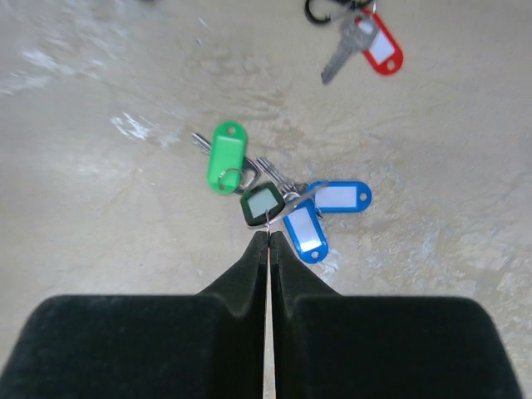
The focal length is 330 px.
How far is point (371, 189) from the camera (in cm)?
23.4
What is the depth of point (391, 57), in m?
0.22
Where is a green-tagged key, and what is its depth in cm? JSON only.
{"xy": [229, 137], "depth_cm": 21.9}
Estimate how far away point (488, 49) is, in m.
0.23
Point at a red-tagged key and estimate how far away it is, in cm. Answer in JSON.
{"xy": [385, 54], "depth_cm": 22.4}
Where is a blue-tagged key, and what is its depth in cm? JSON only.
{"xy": [342, 195], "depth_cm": 22.8}
